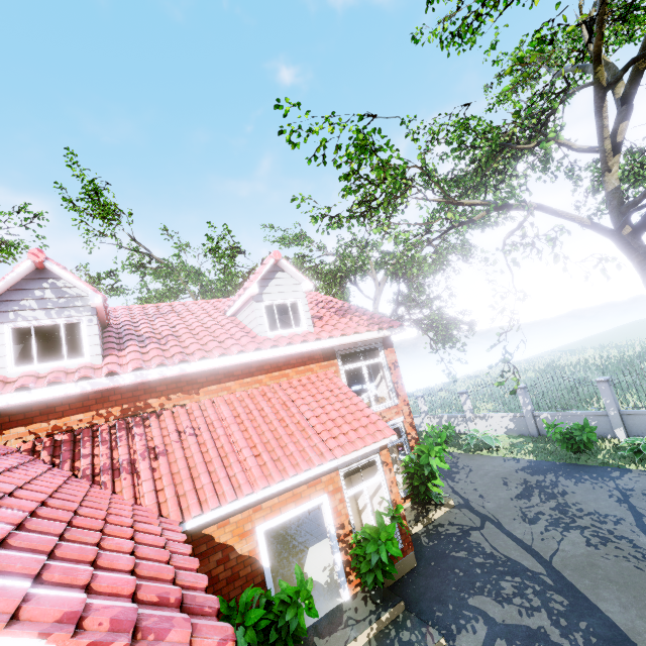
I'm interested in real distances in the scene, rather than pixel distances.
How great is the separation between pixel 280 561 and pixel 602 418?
536 inches

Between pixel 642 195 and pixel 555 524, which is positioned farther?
pixel 642 195

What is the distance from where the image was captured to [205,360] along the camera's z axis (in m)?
8.42

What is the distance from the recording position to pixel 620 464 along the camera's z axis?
11.1m

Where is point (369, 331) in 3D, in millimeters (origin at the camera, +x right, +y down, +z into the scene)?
(1715, 314, 11805)

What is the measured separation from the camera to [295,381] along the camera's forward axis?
33.2ft

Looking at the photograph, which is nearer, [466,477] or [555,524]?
[555,524]

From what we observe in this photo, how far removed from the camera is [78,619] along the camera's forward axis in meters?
2.22

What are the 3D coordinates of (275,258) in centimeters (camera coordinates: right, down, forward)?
(-156, -209, 1052)

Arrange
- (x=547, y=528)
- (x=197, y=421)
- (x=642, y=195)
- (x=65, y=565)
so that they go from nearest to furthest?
(x=65, y=565) < (x=197, y=421) < (x=547, y=528) < (x=642, y=195)

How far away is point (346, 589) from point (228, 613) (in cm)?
312

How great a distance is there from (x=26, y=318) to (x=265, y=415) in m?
5.92

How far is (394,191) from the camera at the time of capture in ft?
28.4

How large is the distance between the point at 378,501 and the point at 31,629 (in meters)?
8.64

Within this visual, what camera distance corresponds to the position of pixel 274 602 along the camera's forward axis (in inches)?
232

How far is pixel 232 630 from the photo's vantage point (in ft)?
9.01

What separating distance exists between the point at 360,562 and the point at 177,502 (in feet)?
13.0

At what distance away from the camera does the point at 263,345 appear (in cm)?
953

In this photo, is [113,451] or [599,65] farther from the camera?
[599,65]

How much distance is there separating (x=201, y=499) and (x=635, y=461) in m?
13.7

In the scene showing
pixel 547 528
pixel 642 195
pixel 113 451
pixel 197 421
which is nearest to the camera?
pixel 113 451

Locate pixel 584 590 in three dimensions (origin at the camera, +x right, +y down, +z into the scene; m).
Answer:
(5.17, 5.29, 6.37)

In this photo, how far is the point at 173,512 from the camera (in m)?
5.89
